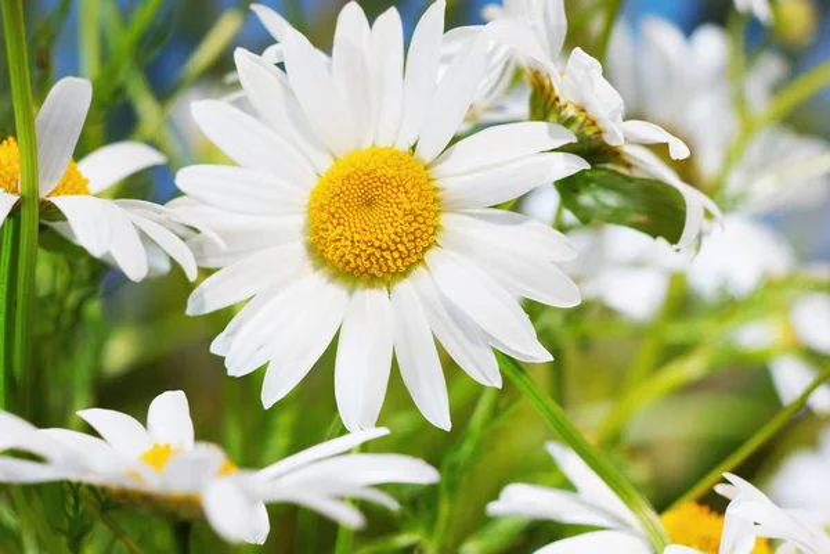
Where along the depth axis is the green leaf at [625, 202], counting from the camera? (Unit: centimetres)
18.7 centimetres
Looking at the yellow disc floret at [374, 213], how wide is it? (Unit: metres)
0.016 metres
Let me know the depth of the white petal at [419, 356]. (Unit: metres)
0.176 metres
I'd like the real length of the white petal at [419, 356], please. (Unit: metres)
0.018 metres
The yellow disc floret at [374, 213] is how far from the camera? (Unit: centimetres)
18.2 centimetres
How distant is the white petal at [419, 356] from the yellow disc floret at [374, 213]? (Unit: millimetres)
20 millimetres
